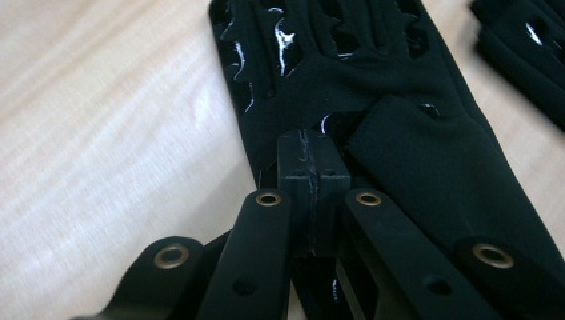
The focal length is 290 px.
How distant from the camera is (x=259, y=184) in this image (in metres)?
0.103

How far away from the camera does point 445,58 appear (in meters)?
0.127

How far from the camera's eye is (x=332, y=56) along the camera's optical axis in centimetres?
11.9

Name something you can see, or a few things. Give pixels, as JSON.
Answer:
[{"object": "black glove", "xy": [400, 134]}]

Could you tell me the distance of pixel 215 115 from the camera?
12.0cm

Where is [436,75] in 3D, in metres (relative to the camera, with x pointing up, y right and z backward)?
(0.036, 0.065, -0.121)

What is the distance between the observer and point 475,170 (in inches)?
4.24

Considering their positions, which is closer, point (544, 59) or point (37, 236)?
point (37, 236)

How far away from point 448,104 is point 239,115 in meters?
0.085

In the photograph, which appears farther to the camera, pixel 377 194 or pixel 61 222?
pixel 61 222

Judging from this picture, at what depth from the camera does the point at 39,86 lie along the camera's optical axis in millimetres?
117

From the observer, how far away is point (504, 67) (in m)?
0.142

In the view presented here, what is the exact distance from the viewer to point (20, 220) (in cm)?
10.3

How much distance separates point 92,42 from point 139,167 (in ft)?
0.202

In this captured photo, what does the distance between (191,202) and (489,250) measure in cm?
9.3

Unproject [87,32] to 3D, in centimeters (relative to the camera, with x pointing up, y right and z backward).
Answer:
(5.6, -8.6, -12.6)

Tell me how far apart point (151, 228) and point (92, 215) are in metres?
0.022

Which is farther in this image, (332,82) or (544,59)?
(544,59)
